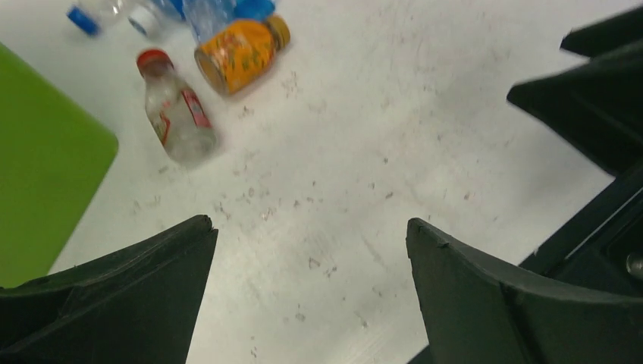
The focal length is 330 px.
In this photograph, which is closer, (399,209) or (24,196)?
(24,196)

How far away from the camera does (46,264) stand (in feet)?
1.17

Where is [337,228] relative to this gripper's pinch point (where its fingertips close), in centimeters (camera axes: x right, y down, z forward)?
(2.7, 3.3, 23.8)

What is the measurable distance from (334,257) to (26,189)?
308 millimetres

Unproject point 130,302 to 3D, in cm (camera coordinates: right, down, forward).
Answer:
(-4.9, 3.0, 8.5)

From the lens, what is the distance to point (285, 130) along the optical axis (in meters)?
0.42

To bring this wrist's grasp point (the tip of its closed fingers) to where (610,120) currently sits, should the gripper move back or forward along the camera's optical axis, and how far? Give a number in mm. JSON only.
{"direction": "forward", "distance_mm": 23}

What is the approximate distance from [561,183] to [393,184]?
217mm

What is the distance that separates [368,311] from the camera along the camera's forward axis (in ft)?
1.20

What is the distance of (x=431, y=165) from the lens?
16.17 inches

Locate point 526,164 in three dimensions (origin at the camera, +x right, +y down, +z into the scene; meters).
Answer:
(0.264, -0.028, 0.415)

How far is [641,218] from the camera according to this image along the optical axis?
1.303 feet

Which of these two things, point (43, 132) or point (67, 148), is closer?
point (43, 132)

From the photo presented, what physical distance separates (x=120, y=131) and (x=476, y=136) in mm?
454

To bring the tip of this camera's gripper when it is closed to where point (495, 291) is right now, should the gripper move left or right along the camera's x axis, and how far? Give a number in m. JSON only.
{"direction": "right", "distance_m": 0.044}

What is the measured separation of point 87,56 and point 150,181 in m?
0.20

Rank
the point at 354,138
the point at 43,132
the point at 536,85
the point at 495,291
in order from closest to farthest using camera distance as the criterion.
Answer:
1. the point at 495,291
2. the point at 536,85
3. the point at 43,132
4. the point at 354,138

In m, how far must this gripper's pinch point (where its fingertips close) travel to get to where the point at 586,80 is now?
0.17

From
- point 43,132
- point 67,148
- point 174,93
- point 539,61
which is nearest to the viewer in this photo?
point 43,132

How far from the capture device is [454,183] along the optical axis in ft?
1.33

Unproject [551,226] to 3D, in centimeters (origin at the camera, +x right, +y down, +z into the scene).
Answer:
(28.4, 4.9, 39.7)

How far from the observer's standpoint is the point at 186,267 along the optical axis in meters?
0.12

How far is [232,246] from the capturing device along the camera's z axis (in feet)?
1.24

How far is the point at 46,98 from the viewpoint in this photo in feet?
0.94

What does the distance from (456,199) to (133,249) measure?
0.38 metres

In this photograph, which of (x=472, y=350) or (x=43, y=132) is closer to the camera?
(x=472, y=350)

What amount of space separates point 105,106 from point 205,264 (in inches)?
15.01
